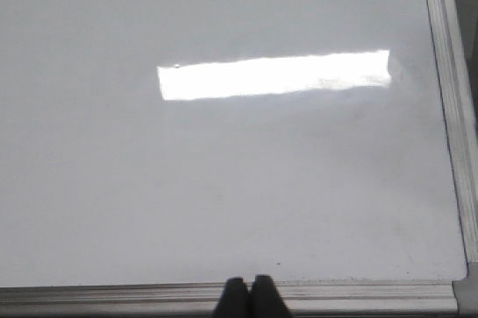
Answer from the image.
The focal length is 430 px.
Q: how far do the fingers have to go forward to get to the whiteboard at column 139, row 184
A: approximately 0.176 meters
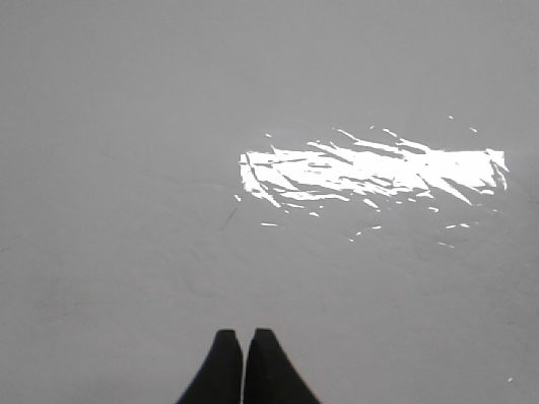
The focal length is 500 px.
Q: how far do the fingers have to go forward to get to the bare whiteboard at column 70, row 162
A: approximately 0.190 meters
